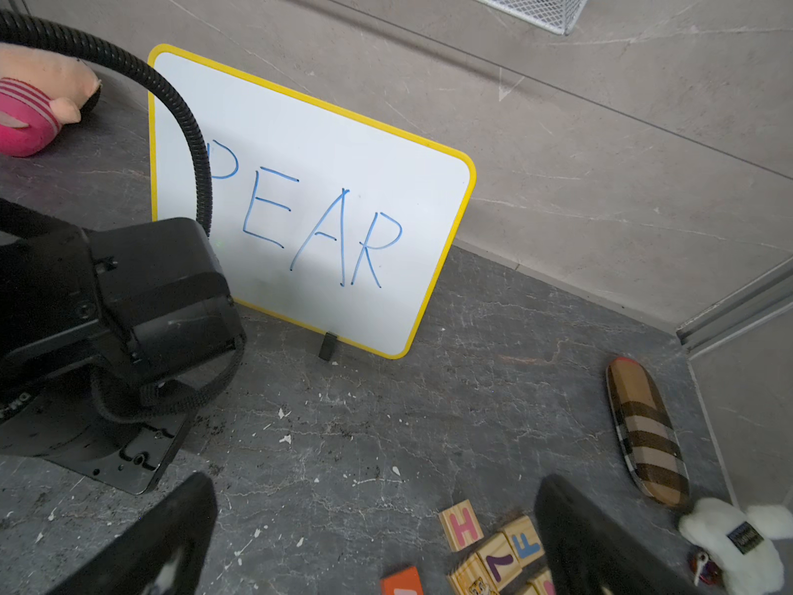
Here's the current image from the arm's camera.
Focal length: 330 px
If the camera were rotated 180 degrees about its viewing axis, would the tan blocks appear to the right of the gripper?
no
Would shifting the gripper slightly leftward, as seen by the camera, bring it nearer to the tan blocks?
no
